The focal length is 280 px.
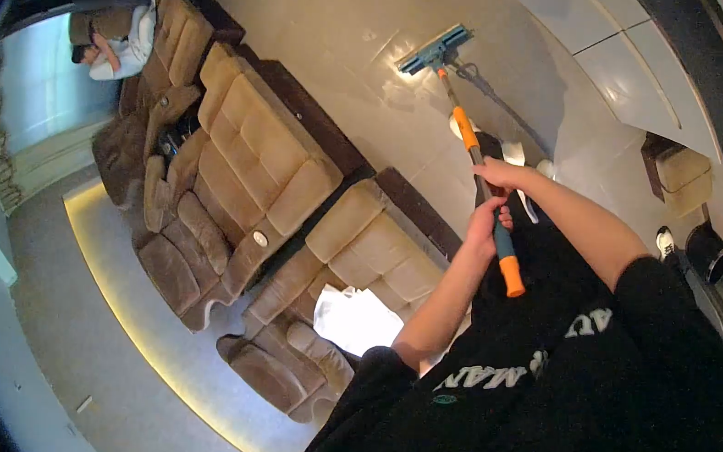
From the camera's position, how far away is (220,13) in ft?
4.110

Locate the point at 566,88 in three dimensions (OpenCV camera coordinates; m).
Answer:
(0.899, -0.613, 0.901)

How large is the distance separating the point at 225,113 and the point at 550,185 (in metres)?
1.460

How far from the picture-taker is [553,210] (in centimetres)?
36.1

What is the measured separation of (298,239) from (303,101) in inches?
29.97

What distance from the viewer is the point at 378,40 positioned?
3.893 ft

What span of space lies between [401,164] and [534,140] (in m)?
0.701

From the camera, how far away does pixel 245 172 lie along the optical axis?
138.6 centimetres

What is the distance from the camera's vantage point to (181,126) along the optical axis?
1544 millimetres

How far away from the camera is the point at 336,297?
1.432 metres

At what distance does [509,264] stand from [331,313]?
1218mm

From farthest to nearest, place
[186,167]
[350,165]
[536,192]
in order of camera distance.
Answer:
[186,167], [350,165], [536,192]

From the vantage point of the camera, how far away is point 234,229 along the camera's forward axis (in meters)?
1.610

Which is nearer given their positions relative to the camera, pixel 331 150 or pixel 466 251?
pixel 466 251

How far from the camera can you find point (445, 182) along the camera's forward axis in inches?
57.20

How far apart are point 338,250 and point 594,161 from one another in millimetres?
1325

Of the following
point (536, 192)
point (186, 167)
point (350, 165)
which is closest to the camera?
point (536, 192)

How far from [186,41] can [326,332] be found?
2047 millimetres

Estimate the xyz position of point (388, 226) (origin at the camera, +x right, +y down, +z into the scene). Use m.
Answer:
(0.112, 0.002, 1.186)

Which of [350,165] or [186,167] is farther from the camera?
[186,167]

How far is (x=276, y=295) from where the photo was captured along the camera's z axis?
1644mm

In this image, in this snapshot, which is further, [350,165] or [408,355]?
[350,165]

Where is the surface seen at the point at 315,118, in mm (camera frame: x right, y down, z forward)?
(-252, -575, 1431)
